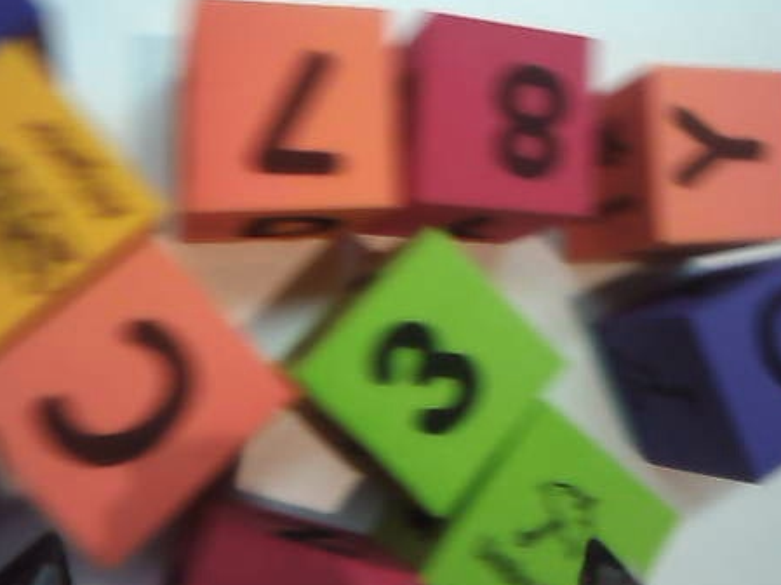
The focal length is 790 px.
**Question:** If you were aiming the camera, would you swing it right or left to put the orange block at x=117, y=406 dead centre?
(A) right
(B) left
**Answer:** B

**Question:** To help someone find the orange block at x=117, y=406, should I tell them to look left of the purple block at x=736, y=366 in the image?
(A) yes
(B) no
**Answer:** A

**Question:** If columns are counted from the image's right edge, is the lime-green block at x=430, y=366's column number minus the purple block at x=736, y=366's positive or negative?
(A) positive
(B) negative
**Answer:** A

